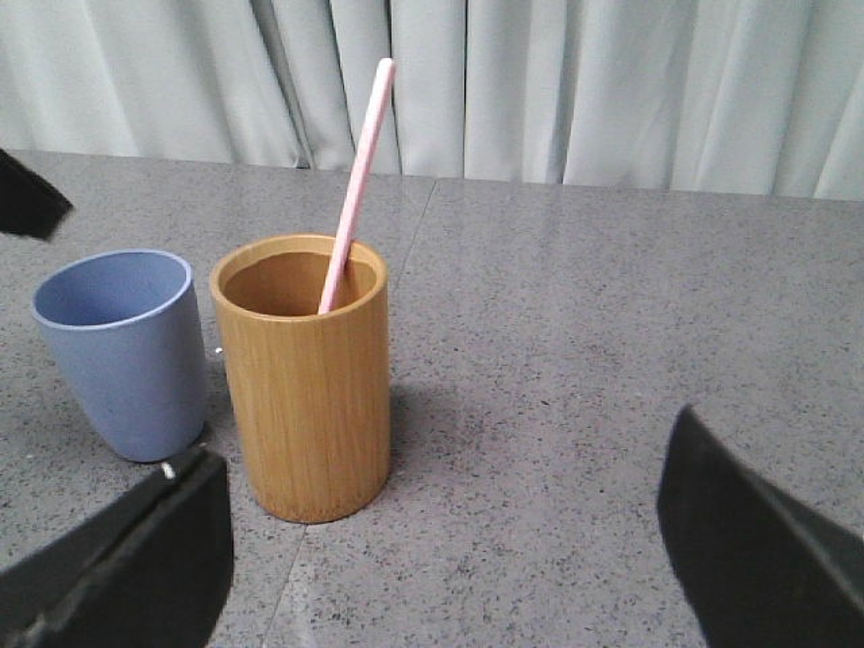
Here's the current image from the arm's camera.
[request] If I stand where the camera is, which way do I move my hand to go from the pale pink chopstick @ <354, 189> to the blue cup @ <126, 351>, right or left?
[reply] left
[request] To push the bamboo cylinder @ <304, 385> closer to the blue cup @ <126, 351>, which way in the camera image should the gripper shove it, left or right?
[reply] left
